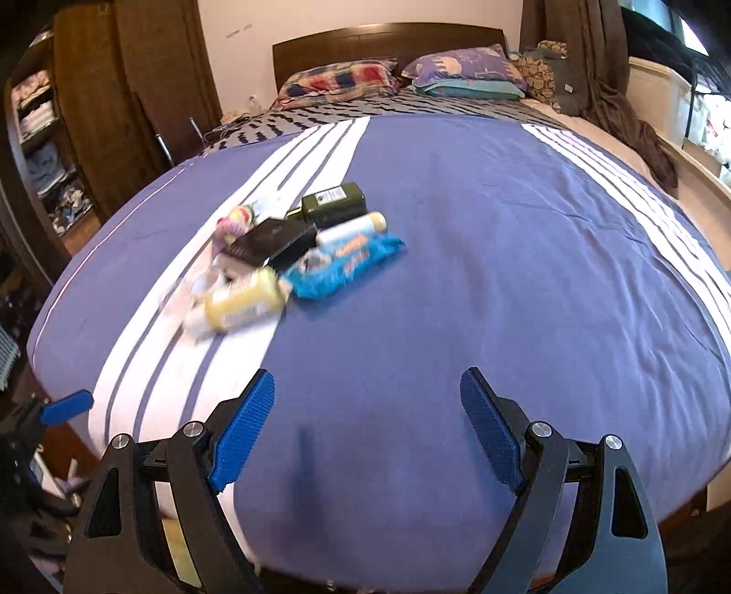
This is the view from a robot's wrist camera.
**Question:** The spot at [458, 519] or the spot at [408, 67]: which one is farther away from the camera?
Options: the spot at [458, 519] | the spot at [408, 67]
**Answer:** the spot at [408, 67]

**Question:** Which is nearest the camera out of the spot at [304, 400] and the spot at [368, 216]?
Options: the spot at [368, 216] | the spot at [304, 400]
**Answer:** the spot at [304, 400]

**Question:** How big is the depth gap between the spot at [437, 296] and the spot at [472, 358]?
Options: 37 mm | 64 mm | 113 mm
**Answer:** 37 mm

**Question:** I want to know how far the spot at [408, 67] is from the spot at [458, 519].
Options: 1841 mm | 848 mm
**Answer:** 1841 mm

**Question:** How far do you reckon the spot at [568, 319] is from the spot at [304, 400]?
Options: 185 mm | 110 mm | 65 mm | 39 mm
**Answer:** 185 mm

